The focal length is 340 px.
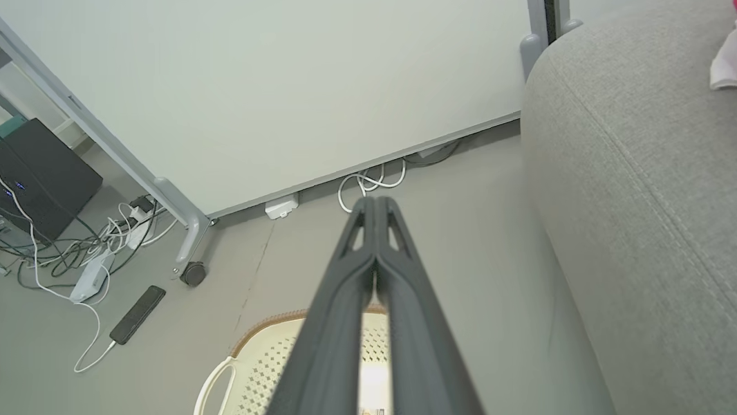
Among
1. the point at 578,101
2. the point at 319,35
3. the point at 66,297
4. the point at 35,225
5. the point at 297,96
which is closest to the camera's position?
the point at 578,101

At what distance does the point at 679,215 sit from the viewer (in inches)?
7.70

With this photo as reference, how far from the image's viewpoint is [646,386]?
0.698ft

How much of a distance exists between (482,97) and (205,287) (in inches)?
32.69

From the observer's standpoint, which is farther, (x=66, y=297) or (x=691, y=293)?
(x=66, y=297)

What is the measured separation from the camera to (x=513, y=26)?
2.024 feet

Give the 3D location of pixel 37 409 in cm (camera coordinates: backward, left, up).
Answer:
(-83.6, 83.1, -51.0)

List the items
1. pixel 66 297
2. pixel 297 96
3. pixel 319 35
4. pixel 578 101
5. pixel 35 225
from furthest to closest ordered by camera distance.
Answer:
pixel 35 225, pixel 66 297, pixel 297 96, pixel 319 35, pixel 578 101

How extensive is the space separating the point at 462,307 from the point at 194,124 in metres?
0.70

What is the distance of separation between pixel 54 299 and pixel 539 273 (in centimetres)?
153.7

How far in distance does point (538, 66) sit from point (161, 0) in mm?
659

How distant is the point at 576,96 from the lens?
31.4 centimetres

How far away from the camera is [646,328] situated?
207 millimetres

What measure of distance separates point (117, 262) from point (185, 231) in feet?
0.95

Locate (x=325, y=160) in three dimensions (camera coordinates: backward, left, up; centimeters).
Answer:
(-85.0, 10.9, 12.0)

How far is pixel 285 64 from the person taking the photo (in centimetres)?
67.9

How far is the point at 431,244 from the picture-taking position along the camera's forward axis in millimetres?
692

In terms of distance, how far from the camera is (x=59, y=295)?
1.18m

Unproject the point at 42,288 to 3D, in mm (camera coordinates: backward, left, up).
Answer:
(-1278, 1242, -311)

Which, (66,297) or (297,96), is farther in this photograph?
(66,297)

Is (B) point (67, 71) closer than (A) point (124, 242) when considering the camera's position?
Yes

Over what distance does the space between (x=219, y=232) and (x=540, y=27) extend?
1003 mm

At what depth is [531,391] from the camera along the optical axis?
456mm
